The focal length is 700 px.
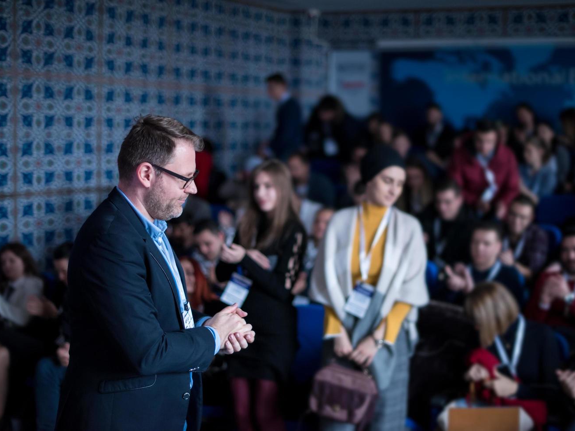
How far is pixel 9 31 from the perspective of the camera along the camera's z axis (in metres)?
4.66

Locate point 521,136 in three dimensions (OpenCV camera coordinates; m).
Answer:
(2.48, -0.84, 7.47)

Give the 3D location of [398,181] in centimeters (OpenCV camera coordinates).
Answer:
(51, -16, 322)

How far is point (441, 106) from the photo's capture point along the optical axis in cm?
852

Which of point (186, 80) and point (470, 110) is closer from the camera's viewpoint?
point (186, 80)

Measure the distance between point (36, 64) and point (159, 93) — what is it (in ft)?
5.10

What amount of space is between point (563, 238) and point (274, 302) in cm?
202

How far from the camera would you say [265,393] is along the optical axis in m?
3.43

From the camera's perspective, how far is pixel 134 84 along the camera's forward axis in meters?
6.02

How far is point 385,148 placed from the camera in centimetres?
324

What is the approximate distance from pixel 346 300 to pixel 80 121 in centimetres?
305

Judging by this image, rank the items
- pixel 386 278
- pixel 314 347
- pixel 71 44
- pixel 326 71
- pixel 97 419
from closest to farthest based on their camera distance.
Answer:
pixel 97 419 → pixel 386 278 → pixel 314 347 → pixel 71 44 → pixel 326 71

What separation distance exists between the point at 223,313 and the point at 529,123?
6.55 m

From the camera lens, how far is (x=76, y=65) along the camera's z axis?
5307mm

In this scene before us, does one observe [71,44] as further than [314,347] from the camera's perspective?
Yes

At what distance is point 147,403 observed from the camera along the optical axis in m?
1.91

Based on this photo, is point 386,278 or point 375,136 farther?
point 375,136

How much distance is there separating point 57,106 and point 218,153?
266 cm

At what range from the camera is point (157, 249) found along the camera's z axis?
195 centimetres

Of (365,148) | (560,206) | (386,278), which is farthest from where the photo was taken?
(365,148)

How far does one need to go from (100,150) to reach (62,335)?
7.24 feet

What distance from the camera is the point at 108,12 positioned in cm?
561

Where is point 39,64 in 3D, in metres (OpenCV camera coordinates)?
(-1.74, -1.06, 4.96)
